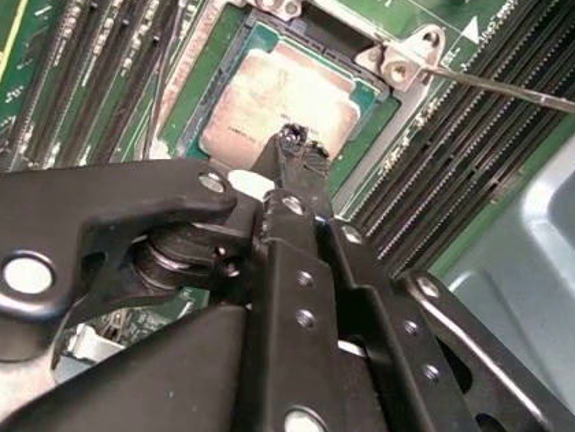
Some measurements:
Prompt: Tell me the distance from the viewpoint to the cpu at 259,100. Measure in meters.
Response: Around 0.170 meters.

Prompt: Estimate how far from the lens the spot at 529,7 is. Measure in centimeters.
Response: It's about 16.3 centimeters away.

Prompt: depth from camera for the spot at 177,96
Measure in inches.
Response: 6.9 inches from the camera.

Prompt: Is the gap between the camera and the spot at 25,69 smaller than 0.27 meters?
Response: Yes

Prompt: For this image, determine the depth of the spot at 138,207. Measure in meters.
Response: It's about 0.093 meters away.

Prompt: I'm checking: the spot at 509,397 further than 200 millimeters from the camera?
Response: No

